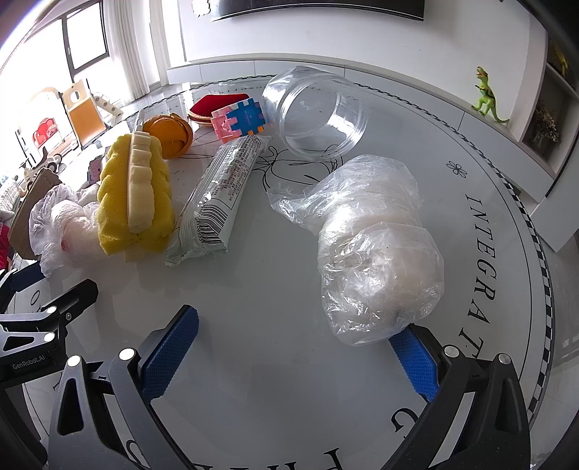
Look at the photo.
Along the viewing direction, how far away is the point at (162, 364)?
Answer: Approximately 6.4 cm.
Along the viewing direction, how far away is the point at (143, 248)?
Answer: Approximately 11.7 cm.
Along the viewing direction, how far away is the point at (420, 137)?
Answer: Approximately 22.8 cm.
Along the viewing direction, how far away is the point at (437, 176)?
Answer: Approximately 17.4 cm.
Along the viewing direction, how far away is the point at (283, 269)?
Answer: Approximately 11.7 cm.
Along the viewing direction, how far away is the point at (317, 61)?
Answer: Approximately 92.6 cm.
